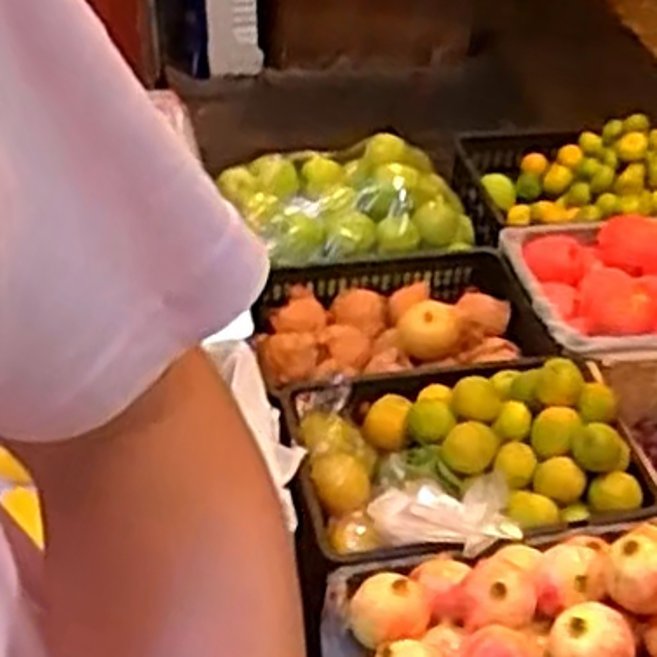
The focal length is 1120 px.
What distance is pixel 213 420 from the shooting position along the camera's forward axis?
0.385 m

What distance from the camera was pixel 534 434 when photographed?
1615 millimetres

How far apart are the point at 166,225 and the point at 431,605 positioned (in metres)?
1.085

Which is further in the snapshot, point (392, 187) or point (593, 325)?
point (392, 187)

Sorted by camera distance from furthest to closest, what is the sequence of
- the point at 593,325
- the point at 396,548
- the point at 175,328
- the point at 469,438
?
the point at 593,325
the point at 469,438
the point at 396,548
the point at 175,328

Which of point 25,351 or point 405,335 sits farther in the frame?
point 405,335

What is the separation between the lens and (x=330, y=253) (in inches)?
83.88

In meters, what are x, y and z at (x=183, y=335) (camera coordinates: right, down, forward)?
(-0.046, 0.003, 0.367)

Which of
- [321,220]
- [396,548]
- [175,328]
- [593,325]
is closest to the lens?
[175,328]

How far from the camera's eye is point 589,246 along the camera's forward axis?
2.115 metres

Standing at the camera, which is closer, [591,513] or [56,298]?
[56,298]

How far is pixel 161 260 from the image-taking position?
0.347m

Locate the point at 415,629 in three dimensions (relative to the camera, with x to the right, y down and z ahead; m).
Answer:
(0.104, 0.364, 1.322)

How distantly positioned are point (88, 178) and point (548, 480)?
1.351 m

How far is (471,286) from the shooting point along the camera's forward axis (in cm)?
207.2

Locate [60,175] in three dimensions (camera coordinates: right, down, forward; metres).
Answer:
(-0.072, -0.041, 0.316)

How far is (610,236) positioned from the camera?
208.5 cm

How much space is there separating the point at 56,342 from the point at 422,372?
4.857 feet

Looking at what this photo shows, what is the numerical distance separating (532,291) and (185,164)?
168.4 cm

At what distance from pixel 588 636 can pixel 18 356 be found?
1059 millimetres

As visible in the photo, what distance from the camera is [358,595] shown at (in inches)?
53.59

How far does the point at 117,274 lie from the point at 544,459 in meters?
1.326

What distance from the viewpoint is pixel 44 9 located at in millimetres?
296
